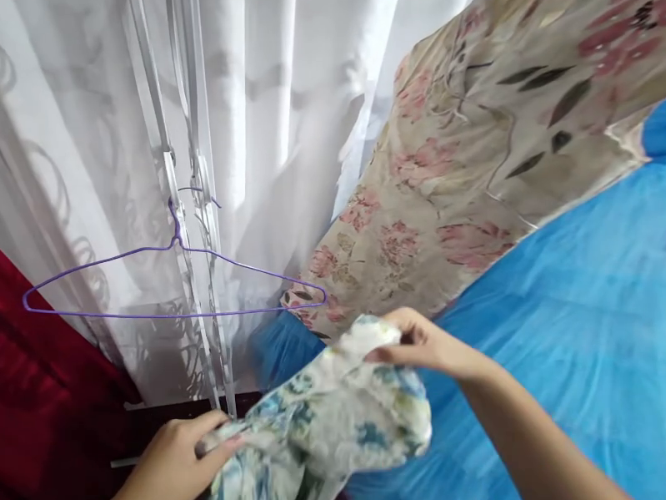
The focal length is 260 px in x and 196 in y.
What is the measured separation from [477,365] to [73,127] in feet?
2.425

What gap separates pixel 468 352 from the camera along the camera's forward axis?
33.5cm

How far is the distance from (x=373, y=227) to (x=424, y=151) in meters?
0.213

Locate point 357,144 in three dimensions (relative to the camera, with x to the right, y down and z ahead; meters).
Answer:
(0.055, -0.327, 0.658)

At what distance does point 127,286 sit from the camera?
0.600m

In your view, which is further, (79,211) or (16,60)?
(79,211)

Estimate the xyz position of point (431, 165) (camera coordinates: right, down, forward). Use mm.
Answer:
(149, -185, 509)

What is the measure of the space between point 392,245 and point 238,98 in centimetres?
47.4

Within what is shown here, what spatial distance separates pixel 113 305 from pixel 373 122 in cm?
89.5

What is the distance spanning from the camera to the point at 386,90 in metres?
0.613

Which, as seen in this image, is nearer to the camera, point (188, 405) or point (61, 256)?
point (61, 256)

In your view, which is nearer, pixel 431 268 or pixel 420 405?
pixel 420 405

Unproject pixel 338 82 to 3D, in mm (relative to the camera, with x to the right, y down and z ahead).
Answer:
(14, -420, 501)

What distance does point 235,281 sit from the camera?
725 mm

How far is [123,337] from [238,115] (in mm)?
825

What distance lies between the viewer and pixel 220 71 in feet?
1.210

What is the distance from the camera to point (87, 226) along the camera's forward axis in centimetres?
42.1

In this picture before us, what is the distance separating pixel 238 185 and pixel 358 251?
0.342 metres

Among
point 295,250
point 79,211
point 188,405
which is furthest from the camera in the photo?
point 188,405

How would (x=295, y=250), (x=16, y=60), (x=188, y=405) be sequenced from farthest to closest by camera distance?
1. (x=188, y=405)
2. (x=295, y=250)
3. (x=16, y=60)

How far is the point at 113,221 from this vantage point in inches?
19.12

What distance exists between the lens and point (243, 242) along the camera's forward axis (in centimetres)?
65.9

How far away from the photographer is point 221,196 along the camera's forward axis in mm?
513
